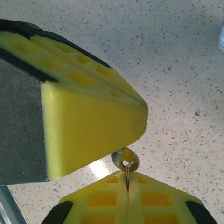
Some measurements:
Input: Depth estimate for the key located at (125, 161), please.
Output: about 9.0 centimeters
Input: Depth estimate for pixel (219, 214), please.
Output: about 18.1 centimeters
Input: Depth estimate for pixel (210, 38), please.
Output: about 20.7 centimeters
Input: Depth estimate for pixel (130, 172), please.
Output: about 8.6 centimeters
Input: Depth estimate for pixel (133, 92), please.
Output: about 8.2 centimeters
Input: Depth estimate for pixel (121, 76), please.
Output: about 9.3 centimeters
